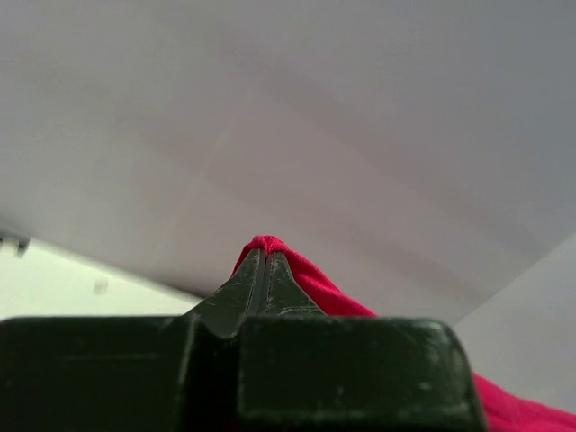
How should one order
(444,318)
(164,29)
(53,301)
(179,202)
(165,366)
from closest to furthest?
(165,366), (164,29), (53,301), (179,202), (444,318)

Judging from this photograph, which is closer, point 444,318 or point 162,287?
point 162,287

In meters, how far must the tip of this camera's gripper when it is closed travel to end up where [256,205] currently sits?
0.604

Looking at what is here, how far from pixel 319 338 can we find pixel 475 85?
0.739 metres

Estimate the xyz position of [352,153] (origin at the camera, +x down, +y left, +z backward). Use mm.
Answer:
(-130, -140, -697)

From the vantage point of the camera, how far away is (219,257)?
82.8 centimetres

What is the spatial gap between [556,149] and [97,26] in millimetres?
876

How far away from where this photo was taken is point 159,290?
77.4 centimetres

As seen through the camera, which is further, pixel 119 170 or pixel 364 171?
pixel 364 171

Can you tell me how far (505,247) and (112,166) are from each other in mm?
914

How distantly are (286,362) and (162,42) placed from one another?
608 millimetres

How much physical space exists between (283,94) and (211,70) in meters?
0.127

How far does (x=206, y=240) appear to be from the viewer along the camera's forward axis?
2.597 ft

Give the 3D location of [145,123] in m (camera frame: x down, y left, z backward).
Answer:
(-0.166, 0.236, -0.611)

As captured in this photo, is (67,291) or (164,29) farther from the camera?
(67,291)

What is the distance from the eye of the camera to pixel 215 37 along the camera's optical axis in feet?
1.787

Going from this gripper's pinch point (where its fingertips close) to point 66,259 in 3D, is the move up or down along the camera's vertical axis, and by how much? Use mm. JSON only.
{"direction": "down", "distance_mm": 63}

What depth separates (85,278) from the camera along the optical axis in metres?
0.684

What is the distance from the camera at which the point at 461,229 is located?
82.7cm

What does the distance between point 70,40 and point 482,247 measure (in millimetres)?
942

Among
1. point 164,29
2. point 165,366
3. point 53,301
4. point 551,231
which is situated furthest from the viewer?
point 551,231

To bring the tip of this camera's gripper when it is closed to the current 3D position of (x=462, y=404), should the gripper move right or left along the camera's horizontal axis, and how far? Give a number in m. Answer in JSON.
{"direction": "right", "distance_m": 0.021}

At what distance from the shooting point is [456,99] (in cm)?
64.7

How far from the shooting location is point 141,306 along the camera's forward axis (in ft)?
2.349

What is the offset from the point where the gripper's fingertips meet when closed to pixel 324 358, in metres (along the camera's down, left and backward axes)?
(-0.004, -0.009, 0.117)

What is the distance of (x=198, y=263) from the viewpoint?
830 millimetres

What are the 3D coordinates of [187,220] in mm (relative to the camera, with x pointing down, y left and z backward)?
(1, 199, -749)
